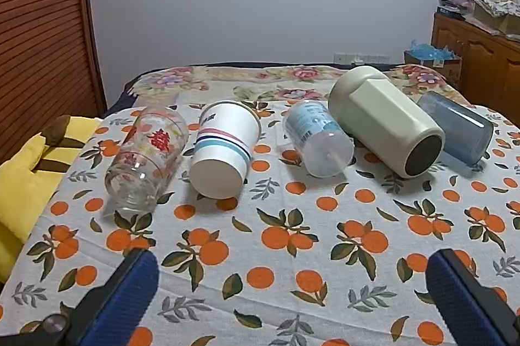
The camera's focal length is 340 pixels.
In reality, the paper cup located at x=228, y=135 is 5.6cm wide.
